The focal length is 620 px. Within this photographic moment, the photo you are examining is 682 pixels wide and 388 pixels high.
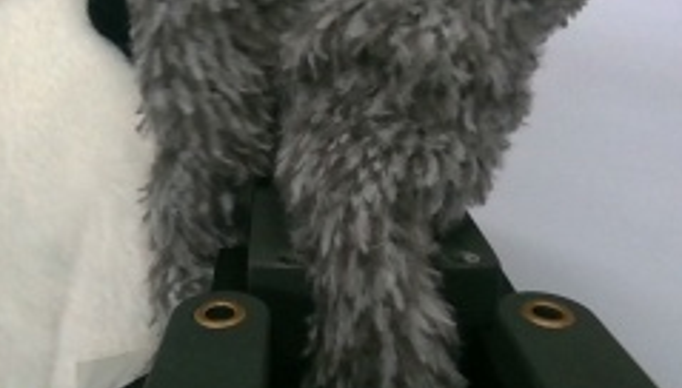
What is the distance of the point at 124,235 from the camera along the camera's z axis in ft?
0.349

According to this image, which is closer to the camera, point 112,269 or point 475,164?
point 475,164

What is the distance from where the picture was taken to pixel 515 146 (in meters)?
0.247

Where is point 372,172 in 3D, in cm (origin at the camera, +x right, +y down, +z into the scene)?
(0.4, -0.3, 7.9)

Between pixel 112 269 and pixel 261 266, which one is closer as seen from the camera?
pixel 261 266

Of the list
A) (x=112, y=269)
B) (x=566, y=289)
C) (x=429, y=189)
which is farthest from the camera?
(x=566, y=289)

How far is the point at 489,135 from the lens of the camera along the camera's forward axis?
0.085 metres

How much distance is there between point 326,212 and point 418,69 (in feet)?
0.070

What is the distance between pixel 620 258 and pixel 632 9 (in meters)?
0.112

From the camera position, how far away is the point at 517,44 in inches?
3.25

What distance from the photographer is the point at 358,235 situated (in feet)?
0.255

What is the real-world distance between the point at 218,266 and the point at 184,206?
13 mm

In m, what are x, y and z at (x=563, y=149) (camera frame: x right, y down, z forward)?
(0.084, -0.017, 0.242)

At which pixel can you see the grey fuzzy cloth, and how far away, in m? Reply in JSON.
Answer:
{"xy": [378, 52], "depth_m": 0.080}

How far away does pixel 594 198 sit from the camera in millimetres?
231

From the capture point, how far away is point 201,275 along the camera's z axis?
0.102 meters

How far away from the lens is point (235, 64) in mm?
92

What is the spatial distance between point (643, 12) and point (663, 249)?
106 mm
